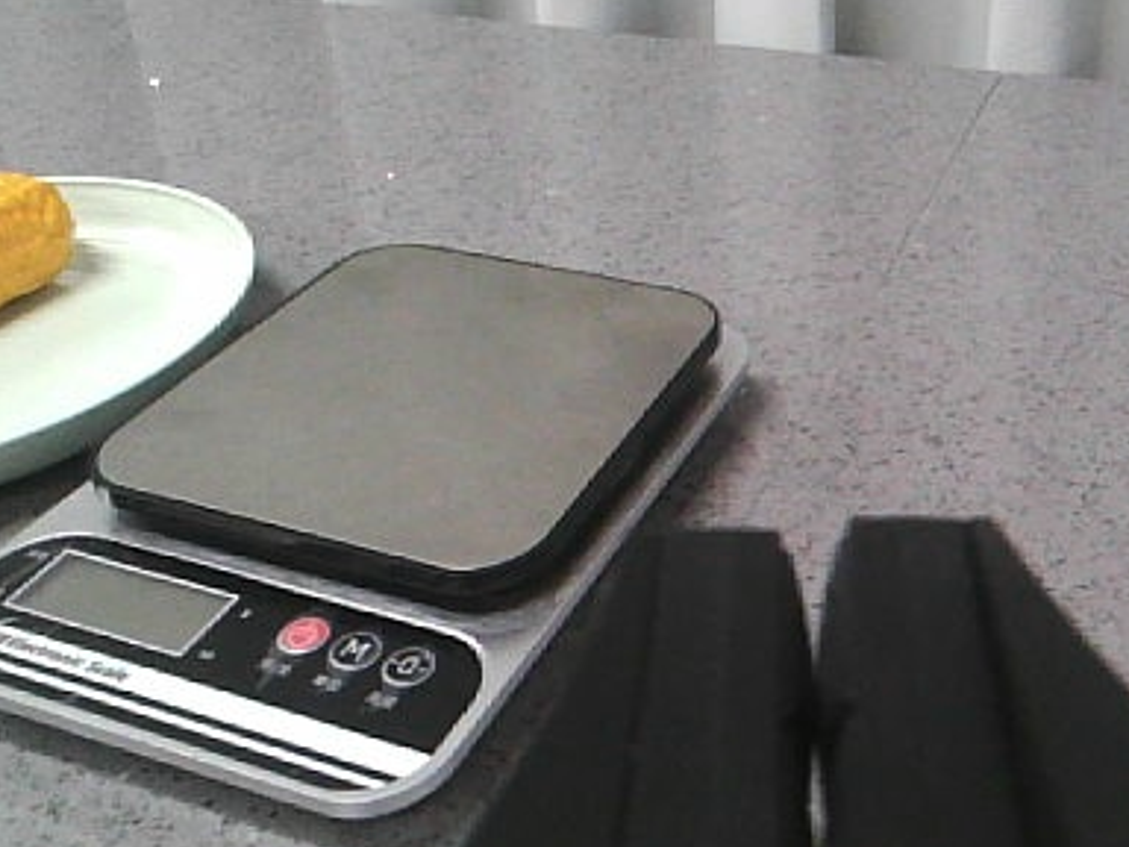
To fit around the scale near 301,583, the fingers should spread 7.6 in.
